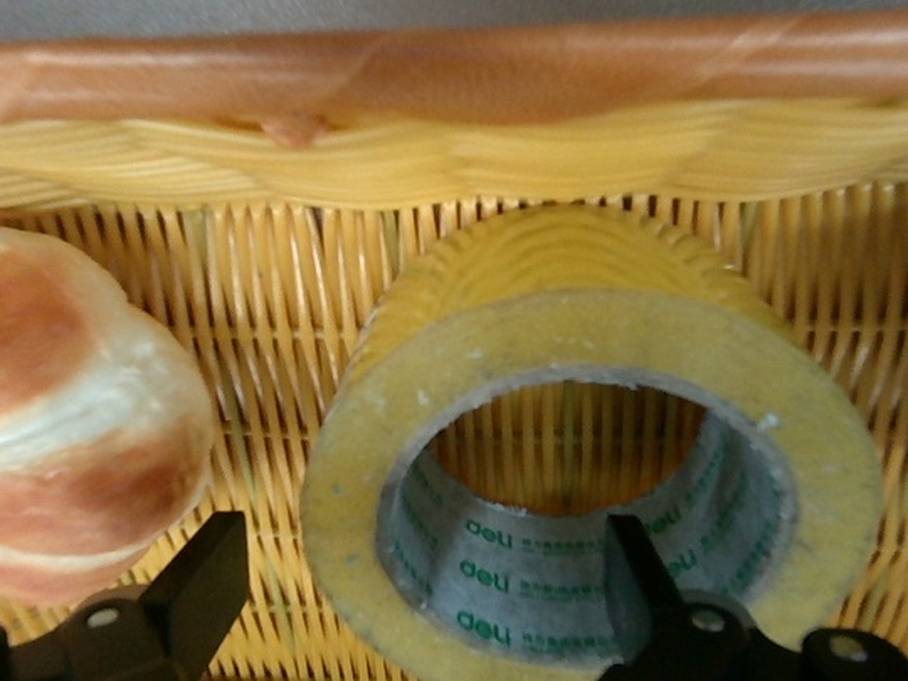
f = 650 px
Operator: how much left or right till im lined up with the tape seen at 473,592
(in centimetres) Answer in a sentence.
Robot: The side-to-side move that centers the gripper on the tape seen at 473,592 is 1.2 centimetres right.
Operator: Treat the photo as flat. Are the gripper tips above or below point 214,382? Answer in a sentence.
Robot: In the photo, the gripper tips are below point 214,382.
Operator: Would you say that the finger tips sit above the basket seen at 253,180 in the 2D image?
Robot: No.
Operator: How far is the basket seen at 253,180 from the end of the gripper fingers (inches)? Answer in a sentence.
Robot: The basket seen at 253,180 is located 3.9 inches from the end effector's fingertips.
